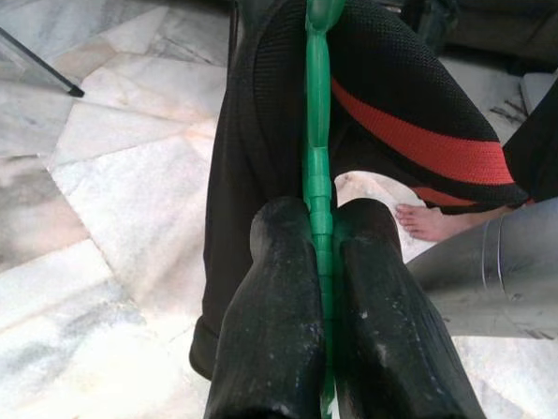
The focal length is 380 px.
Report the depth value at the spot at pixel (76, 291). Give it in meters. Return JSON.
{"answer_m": 0.750}

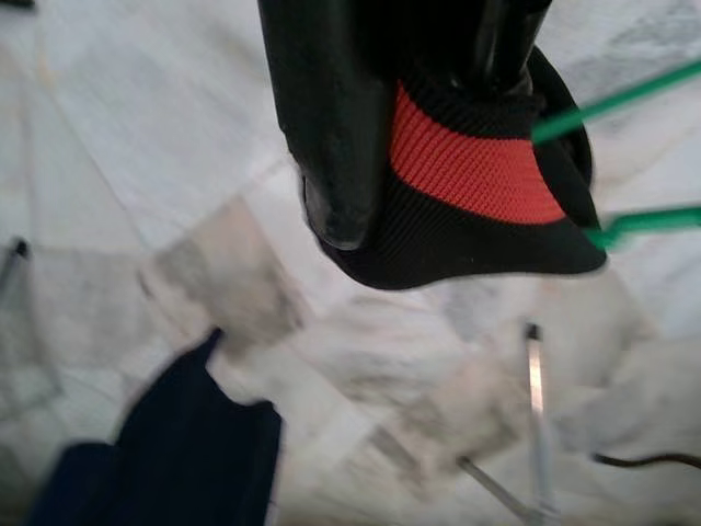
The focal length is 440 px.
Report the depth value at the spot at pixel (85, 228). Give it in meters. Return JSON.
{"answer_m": 0.839}

